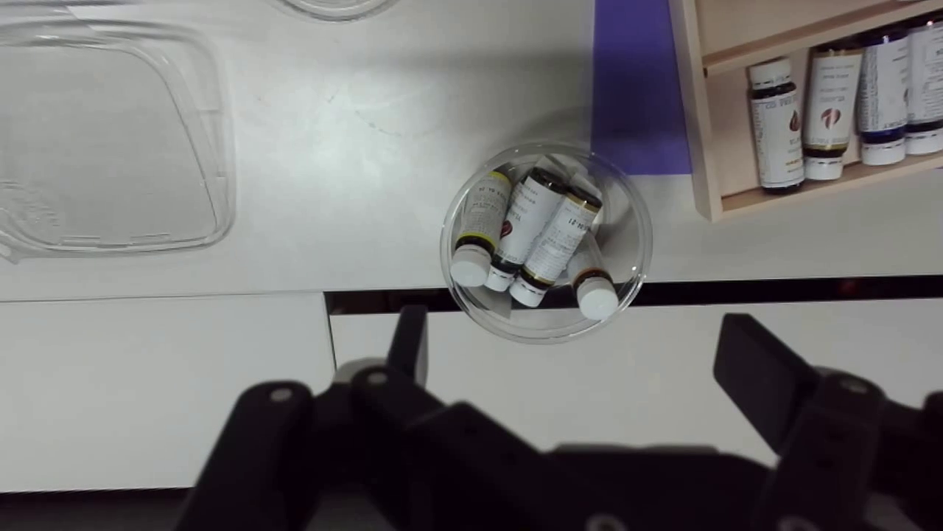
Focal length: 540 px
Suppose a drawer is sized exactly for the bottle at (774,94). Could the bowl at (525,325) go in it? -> No.
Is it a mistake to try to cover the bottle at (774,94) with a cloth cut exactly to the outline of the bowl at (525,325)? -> No.
